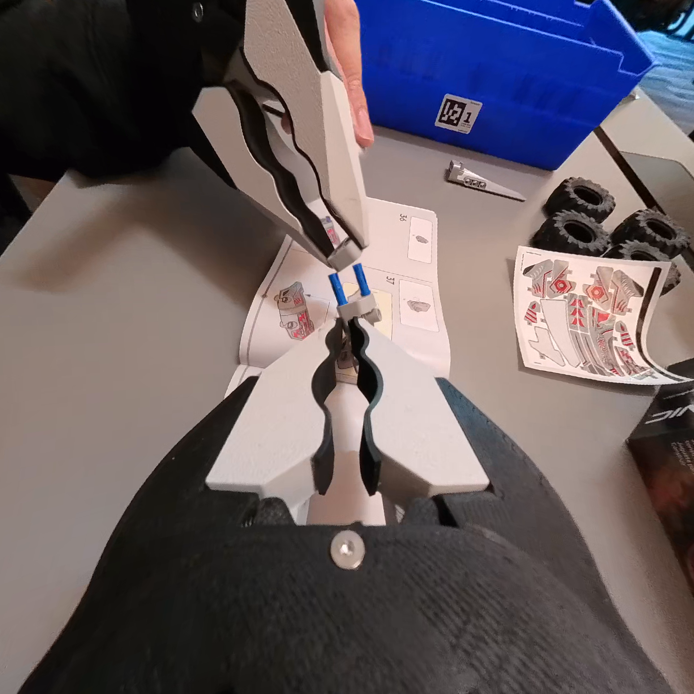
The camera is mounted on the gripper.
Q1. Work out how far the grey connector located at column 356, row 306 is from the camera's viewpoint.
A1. 144 mm

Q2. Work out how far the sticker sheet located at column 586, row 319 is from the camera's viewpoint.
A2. 239 mm

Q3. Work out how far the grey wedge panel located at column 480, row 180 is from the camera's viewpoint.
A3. 302 mm

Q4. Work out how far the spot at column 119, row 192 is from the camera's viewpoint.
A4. 236 mm

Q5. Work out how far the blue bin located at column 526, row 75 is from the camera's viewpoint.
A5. 273 mm

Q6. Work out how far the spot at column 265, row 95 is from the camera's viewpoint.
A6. 158 mm

